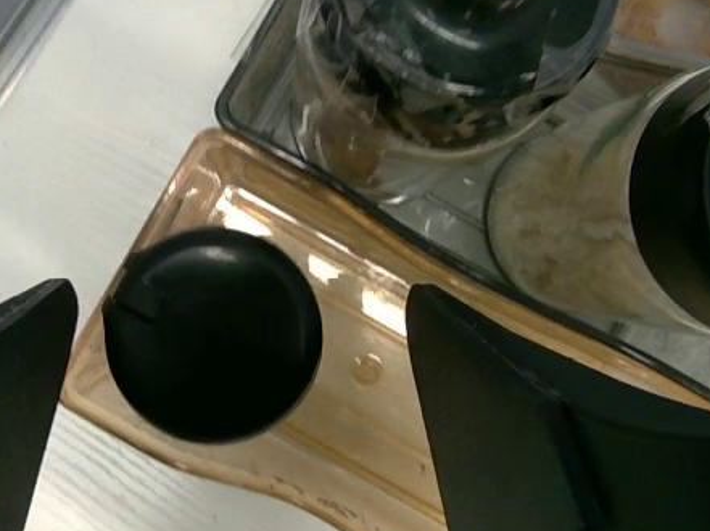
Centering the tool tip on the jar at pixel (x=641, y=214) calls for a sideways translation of 3.3 in right.
